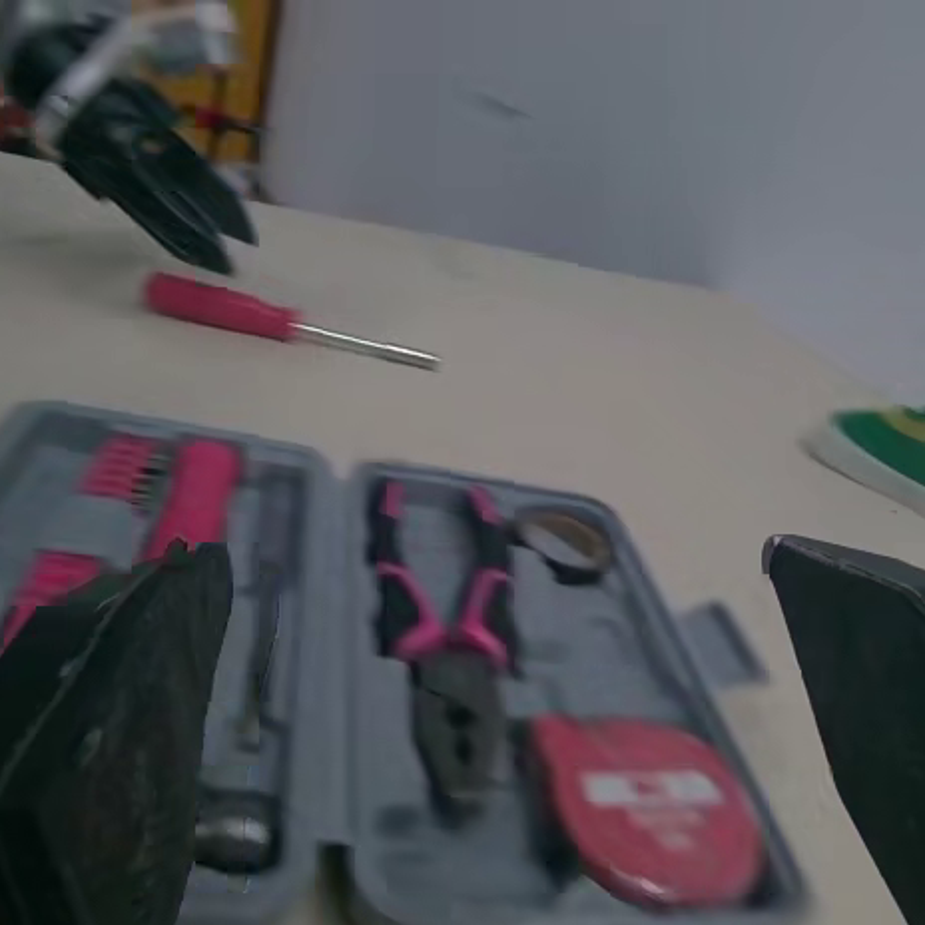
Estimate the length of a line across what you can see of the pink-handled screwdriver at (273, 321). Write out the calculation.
Actual span ≈ 17.7 cm
Edge pixels: (144, 289), (440, 363)
Span in pixels = √((440 - 144)² + (363 - 289)²) = 305 px
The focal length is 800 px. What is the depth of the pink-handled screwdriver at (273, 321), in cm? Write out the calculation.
Depth = focal length × actual span / span in pixels = 800 × 17.7 / 305 = 46.4 cm
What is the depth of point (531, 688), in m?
0.255
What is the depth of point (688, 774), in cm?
22.2
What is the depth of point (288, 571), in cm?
27.0
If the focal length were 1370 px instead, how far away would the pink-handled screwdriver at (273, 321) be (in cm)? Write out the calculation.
Depth = focal length × actual span / span in pixels = 1370 × 17.7 / 305 = 79.5 cm
